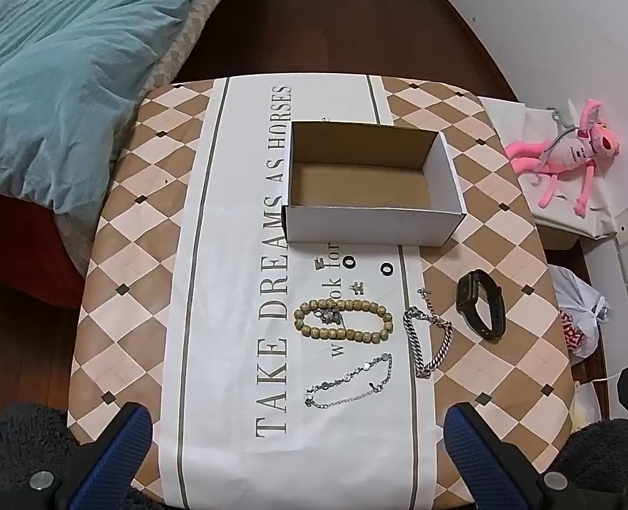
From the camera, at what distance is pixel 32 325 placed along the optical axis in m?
0.74

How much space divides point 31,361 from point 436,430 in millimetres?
967

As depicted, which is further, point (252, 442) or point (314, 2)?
point (314, 2)

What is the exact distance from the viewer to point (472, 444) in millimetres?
85

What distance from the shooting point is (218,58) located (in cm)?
129.2

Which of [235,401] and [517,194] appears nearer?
[235,401]

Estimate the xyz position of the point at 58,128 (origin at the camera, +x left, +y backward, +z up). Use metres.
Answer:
(0.305, -0.334, 0.167)

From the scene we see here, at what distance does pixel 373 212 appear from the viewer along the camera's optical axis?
13.14 inches

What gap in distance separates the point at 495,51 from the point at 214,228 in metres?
1.55

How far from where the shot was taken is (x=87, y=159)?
0.37 meters

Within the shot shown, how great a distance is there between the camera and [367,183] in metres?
0.43

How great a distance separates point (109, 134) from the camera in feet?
1.32

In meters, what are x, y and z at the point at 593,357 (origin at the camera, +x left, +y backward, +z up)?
(-0.788, -0.738, -0.251)

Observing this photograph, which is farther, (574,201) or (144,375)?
(574,201)

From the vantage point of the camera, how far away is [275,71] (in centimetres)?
124.9

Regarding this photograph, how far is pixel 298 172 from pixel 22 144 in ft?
1.15

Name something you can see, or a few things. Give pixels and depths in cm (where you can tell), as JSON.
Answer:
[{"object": "teal duvet", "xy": [3, 81]}, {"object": "empty white cardboard box", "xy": [371, 212], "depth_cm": 33.4}, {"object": "thick silver chain", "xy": [429, 339]}, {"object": "thin silver chain", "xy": [348, 386]}, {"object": "black smart band", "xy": [482, 304]}, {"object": "checked tablecloth", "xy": [154, 232], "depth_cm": 38.8}]

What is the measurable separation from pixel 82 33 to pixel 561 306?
107.1 cm
